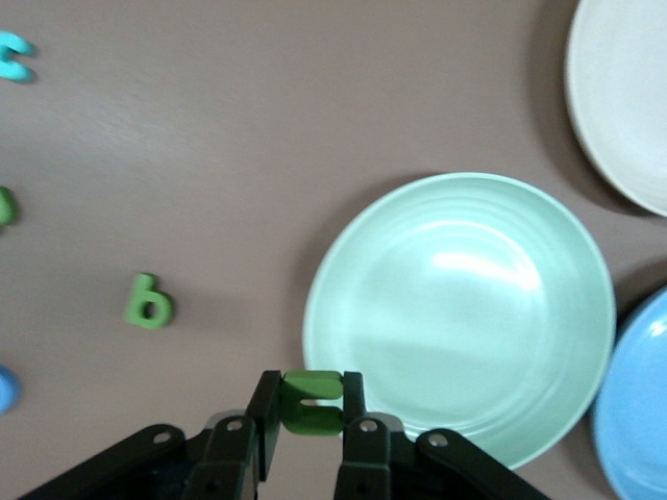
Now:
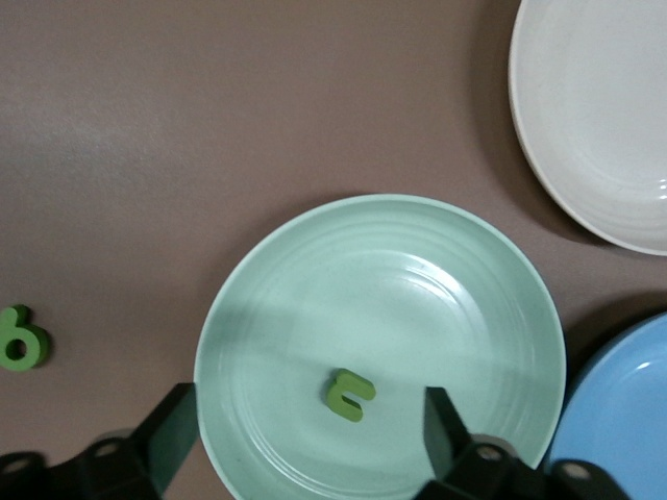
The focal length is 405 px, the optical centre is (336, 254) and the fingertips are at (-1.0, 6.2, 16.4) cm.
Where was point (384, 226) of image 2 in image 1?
[458, 200]
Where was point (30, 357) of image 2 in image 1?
[159, 318]
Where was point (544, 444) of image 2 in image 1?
[595, 381]
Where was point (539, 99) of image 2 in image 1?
[588, 88]
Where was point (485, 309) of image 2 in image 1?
[541, 271]
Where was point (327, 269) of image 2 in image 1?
[410, 239]
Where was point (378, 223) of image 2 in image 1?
[454, 198]
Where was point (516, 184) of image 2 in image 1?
[565, 162]
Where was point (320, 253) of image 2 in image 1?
[404, 225]
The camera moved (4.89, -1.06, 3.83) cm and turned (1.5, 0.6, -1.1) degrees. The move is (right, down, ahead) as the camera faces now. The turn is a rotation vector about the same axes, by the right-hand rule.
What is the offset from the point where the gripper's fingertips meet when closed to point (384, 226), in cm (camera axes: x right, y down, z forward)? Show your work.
Match in image 1: (458, 200)
Lens distortion: small
With the camera's turn undone = (458, 200) rotated by (-1.5, -0.6, 1.1) degrees = (454, 213)
Disparity in x = 454 - 384 = 70 px
Pixels from centre = 454 - 336 = 118 px
Depth = (focal length * move right - pixels from centre * move ahead) / disparity = (405 * 4.89 - 118 * 3.83) / 70 = (1980.45 - 451.94) / 70 = 1528.51 / 70 = 21.8 cm
Right of the camera = (x - centre x) * depth / focal length = (384 - 336) * 21.8 / 405 = 2.6 cm
Down from the camera = (y - centre y) * depth / focal length = (226 - 254) * 21.8 / 405 = -1.5 cm
From the fingertips = (right, down, depth) - fingertips = (2.6, -1.5, 21.8) - (-1.0, 6.2, 16.4) = (3.6, -7.7, 5.4) cm
Between the fingers? no
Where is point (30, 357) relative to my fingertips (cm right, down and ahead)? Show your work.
Match in image 1: (159, 318)
Lens distortion: small
With the camera's turn undone = (159, 318) rotated by (-1.5, -0.6, 1.1) degrees = (152, 326)
Disparity in x = 152 - 30 = 122 px
Pixels from centre = 152 - 336 = -184 px
Depth = (focal length * move right - pixels from centre * move ahead) / disparity = (405 * 4.89 - (-184) * 3.83) / 122 = (1980.45 - (-704.72)) / 122 = 2685.17 / 122 = 22.0 cm
Right of the camera ~ -16.8 cm
Down from the camera ~ 5.7 cm
From the fingertips = (right, down, depth) - fingertips = (-16.8, 5.7, 22.0) - (-1.0, 6.2, 16.4) = (-15.8, -0.5, 5.6) cm
Between the fingers? no
